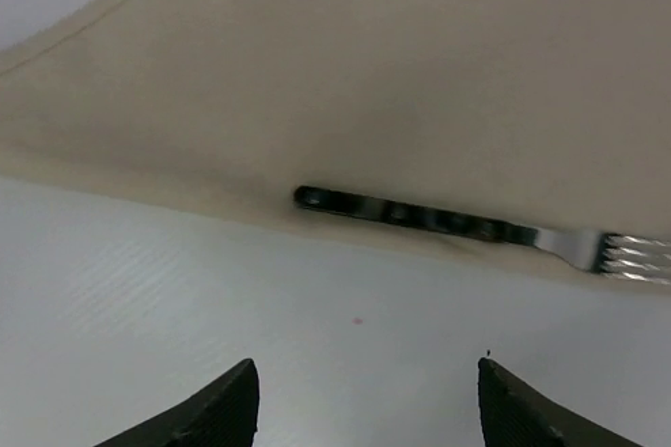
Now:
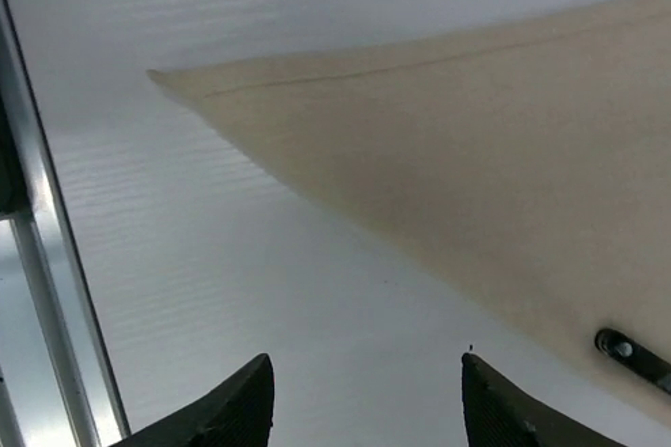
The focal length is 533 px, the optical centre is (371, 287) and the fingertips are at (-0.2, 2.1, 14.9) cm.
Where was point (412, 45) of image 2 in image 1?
[44, 31]
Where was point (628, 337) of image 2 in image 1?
[317, 187]
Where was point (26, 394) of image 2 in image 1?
out of view
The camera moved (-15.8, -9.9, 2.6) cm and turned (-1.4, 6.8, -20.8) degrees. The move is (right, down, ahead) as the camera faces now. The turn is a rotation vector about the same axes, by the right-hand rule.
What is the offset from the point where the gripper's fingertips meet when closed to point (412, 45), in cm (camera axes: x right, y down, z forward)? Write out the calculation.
In image 1: (44, 31)
Lens distortion: small
Corrected for the turn = (44, 31) rotated by (1.4, -6.8, 20.8) degrees = (75, -126)
Shift in x = 75 - 412 = -337 px
Pixels from centre = 75 - 371 = -296 px
Depth = (focal length × move right - pixels from centre × move ahead) / shift = (533 × (-15.8) - (-296) × 2.6) / (-337) = (-8421.4 - (-769.6)) / (-337) = -7651.8 / (-337) = 22.7 cm
Right of the camera = (x - centre x) × depth / focal length = (412 - 371) × 22.7 / 533 = 1.7 cm
Down from the camera = (y - centre y) × depth / focal length = (45 - 287) × 22.7 / 533 = -10.3 cm
Offset = (right, down, depth) - fingertips = (1.7, -10.3, 22.7) - (-0.2, 2.1, 14.9) = (1.9, -12.4, 7.8) cm
If I closed now, would that point be between the fingertips? no
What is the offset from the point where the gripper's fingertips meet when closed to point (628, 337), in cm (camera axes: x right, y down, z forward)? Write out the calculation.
In image 1: (317, 187)
Lens distortion: small
Corrected for the turn = (317, 187) rotated by (1.4, -6.8, 20.8) degrees = (296, 148)
Shift in x = 296 - 628 = -332 px
Pixels from centre = 296 - 371 = -75 px
Depth = (focal length × move right - pixels from centre × move ahead) / shift = (533 × (-15.8) - (-75) × 2.6) / (-332) = (-8421.4 - (-195)) / (-332) = -8226.4 / (-332) = 24.8 cm
Right of the camera = (x - centre x) × depth / focal length = (628 - 371) × 24.8 / 533 = 12.0 cm
Down from the camera = (y - centre y) × depth / focal length = (337 - 287) × 24.8 / 533 = 2.3 cm
Offset = (right, down, depth) - fingertips = (12.0, 2.3, 24.8) - (-0.2, 2.1, 14.9) = (12.2, 0.2, 9.9) cm
If I closed now, would that point be between the fingertips? no
